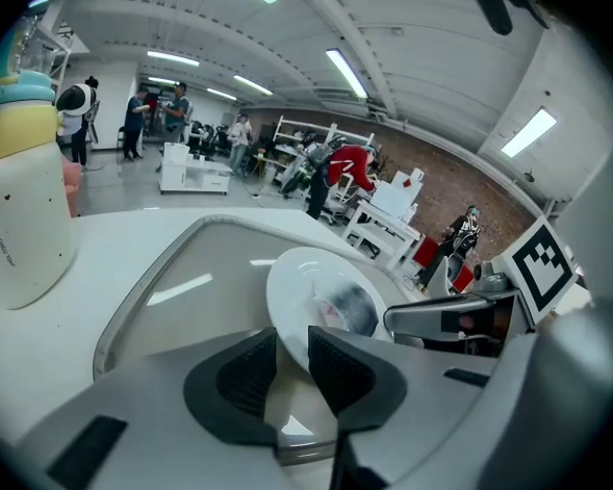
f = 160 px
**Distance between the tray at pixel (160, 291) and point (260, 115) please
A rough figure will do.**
~7.2 metres.

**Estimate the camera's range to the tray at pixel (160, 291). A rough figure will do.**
~0.1 metres.

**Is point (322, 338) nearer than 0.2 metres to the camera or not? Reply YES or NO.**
YES.

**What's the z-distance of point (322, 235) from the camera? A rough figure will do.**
~0.4 metres.

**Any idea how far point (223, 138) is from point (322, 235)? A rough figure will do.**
~6.1 metres.

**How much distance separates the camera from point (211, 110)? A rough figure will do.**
~3.6 metres.

